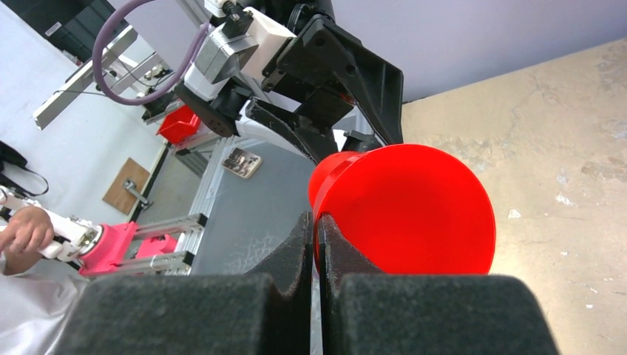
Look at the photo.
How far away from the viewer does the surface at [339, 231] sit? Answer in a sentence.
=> That's 0.112 m.
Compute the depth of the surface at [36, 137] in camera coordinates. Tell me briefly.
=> Around 2.081 m.
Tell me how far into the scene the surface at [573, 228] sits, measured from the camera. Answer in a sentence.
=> It's about 0.453 m away.
